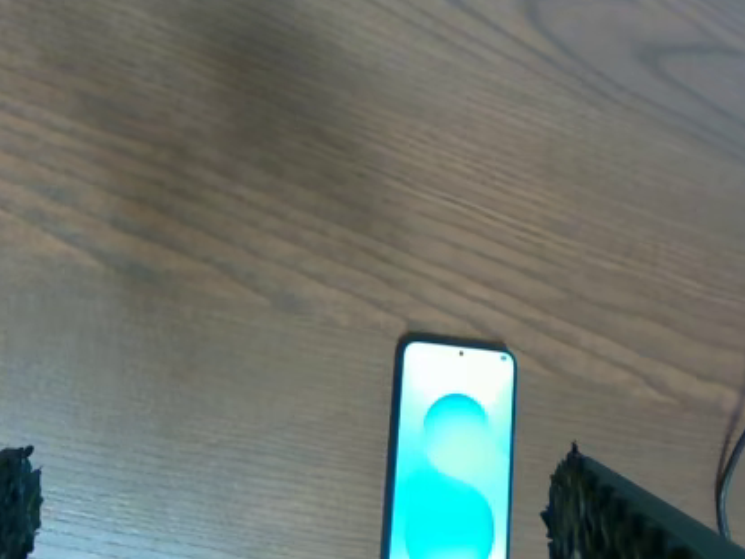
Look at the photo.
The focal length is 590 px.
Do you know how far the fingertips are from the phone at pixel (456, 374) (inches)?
9.9
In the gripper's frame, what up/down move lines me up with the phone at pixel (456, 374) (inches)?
4.8 down
